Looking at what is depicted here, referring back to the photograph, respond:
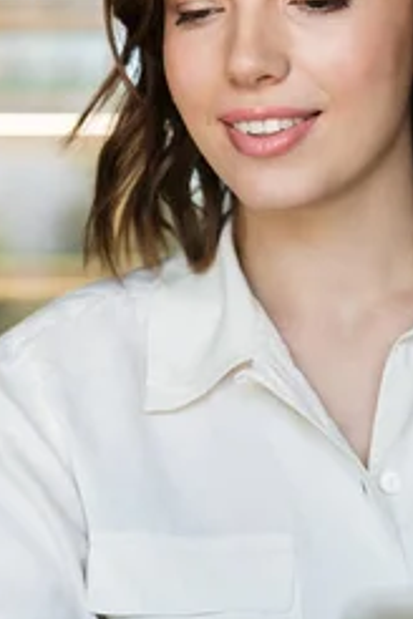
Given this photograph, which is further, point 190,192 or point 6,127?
point 6,127

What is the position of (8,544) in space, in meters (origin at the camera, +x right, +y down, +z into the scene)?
(-0.14, 0.16, 1.53)

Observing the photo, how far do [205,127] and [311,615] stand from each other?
0.36 meters

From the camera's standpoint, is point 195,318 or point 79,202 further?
point 79,202

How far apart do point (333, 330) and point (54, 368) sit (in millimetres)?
230

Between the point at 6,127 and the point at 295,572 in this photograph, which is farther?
the point at 6,127

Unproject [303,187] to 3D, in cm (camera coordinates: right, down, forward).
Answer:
(7, -9, 160)

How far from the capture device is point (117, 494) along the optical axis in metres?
1.59

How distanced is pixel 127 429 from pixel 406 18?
1.23ft

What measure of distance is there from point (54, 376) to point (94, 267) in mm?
3096

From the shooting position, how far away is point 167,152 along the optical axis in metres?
1.81

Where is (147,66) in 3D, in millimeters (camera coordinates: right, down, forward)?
(-47, -193, 1778)

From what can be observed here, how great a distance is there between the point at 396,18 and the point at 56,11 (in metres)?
2.97

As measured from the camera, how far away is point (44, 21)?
15.0 feet

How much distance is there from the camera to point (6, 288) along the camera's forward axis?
4553 mm

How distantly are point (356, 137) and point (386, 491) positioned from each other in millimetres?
259

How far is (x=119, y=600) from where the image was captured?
1541 mm

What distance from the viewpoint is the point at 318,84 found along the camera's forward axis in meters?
1.58

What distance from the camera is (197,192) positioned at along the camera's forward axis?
182cm

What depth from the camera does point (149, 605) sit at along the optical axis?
1.54 meters

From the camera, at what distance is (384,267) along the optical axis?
68.8 inches
